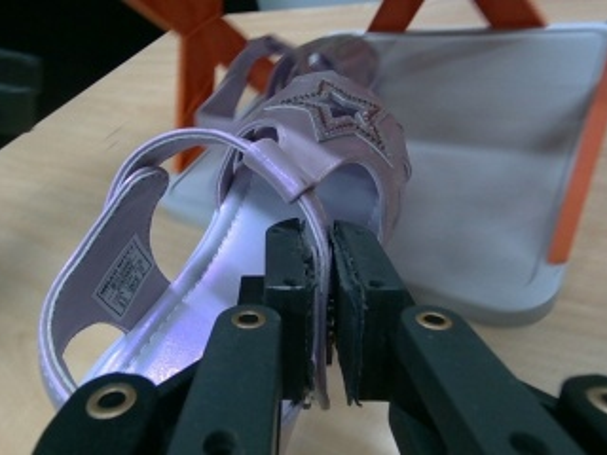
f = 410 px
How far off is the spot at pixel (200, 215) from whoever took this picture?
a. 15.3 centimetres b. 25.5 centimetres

b.

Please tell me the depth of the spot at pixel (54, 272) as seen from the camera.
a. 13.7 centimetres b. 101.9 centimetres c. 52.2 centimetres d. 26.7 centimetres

d.

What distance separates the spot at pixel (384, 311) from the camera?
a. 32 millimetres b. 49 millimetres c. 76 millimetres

c.

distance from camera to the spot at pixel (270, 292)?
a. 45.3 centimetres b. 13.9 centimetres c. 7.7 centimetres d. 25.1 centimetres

c.

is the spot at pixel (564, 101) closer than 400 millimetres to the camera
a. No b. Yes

b.

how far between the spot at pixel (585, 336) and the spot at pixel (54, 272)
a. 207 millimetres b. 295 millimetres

b.

